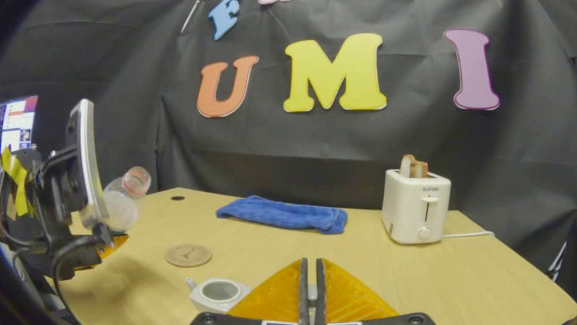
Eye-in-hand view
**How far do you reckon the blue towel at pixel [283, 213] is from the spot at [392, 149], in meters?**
0.388

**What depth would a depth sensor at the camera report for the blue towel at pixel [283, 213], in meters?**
0.638

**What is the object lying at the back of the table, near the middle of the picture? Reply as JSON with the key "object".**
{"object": "blue towel"}

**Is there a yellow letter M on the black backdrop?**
Yes, a yellow letter M is on the black backdrop.

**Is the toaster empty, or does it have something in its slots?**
it has bread in it

